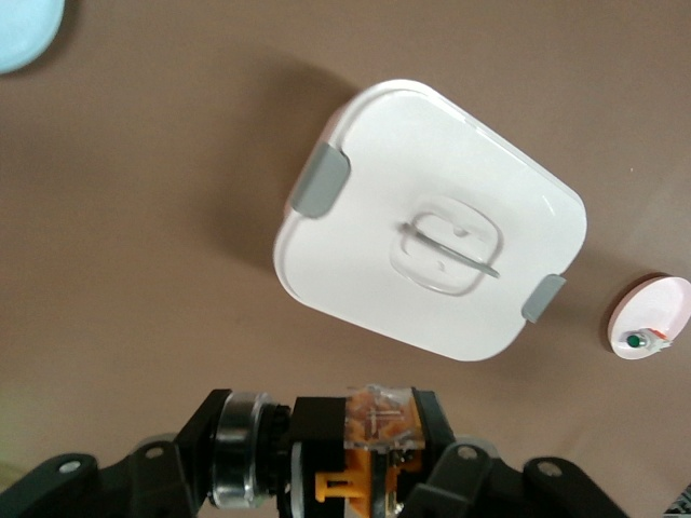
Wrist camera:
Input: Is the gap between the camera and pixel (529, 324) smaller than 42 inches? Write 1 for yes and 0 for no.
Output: 1
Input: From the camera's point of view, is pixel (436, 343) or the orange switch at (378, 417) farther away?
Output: Pixel (436, 343).
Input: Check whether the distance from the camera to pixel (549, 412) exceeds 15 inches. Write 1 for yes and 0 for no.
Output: 1
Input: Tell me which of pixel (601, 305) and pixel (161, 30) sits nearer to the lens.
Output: Pixel (161, 30).
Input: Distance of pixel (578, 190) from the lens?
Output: 25.3 inches.
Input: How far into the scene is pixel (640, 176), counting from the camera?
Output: 26.1 inches.
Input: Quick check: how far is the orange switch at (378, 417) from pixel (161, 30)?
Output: 18.0 inches.
